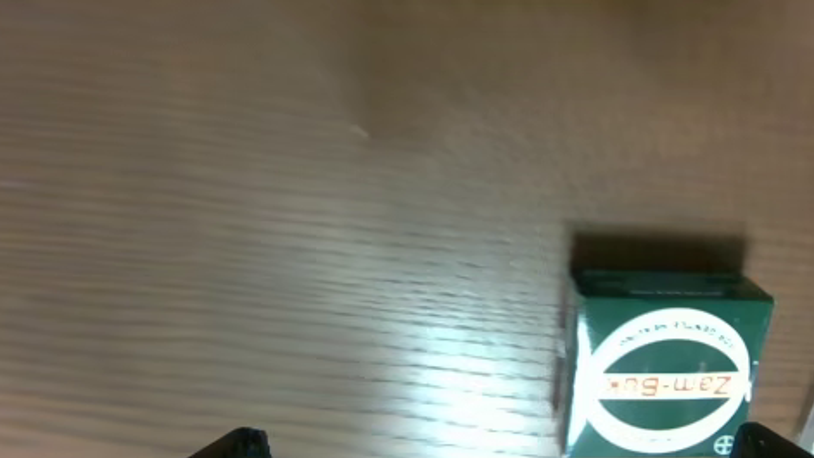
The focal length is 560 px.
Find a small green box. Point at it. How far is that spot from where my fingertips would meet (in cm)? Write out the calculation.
Where the fingertips would meet: pixel (479, 456), depth ≈ 9.5 cm
Small green box: pixel (664, 327), depth ≈ 17.8 cm
Ahead = object depth - fingertip depth = 17.8 - 9.5 = 8.3 cm
Right of the fingertips ≈ 5.8 cm
Down from the fingertips ≈ -1.1 cm
Total distance = √(ahead² + right² + down²) = √(8.3² + 5.8² + (-1.1)²) = 10.2 cm
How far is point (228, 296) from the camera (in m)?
0.192
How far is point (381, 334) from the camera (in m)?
0.201
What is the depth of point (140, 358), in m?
0.198
